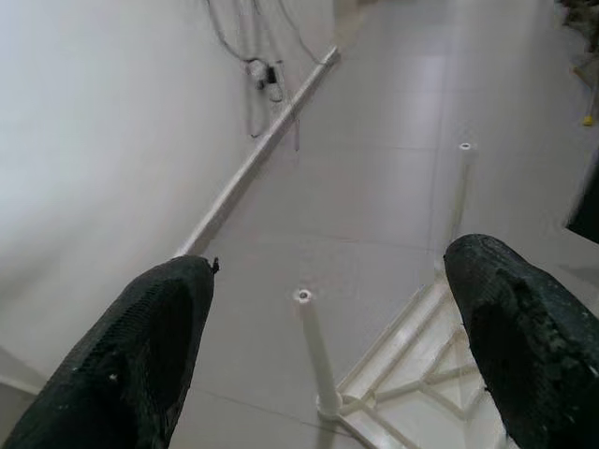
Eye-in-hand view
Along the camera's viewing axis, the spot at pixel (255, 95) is one thousand four hundred twenty-four millimetres out.
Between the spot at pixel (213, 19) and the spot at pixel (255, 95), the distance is three hundred forty-nine millimetres.
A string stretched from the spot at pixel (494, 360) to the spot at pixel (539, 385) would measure thirteen millimetres.
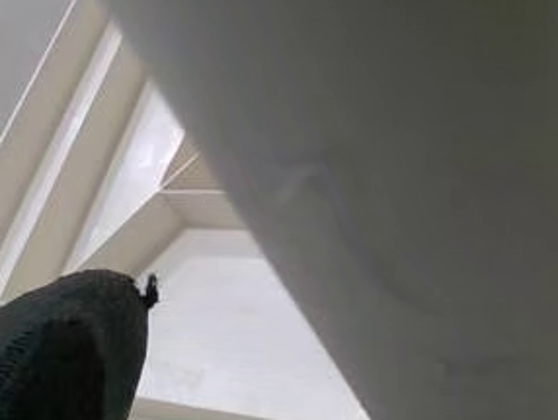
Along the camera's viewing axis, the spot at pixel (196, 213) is four hundred twenty-eight millimetres out.
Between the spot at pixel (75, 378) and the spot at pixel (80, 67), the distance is four hundred fifty-five millimetres.
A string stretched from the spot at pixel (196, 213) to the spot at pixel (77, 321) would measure three hundred forty-five millimetres.
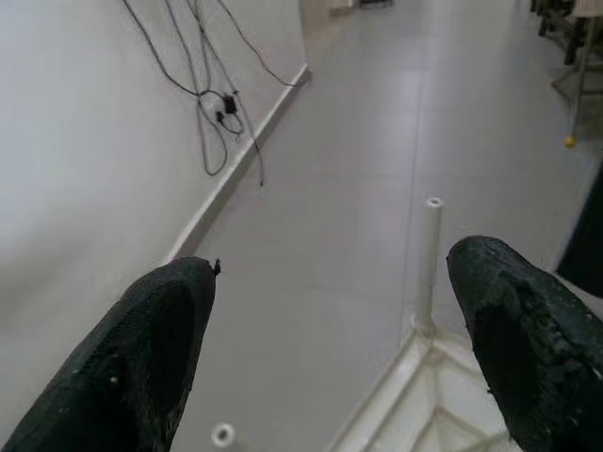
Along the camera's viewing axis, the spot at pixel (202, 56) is one thousand two hundred five millimetres out.
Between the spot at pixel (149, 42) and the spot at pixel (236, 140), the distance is five hundred twenty-two millimetres.
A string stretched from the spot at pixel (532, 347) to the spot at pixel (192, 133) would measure one thousand two hundred thirty-eight millimetres.
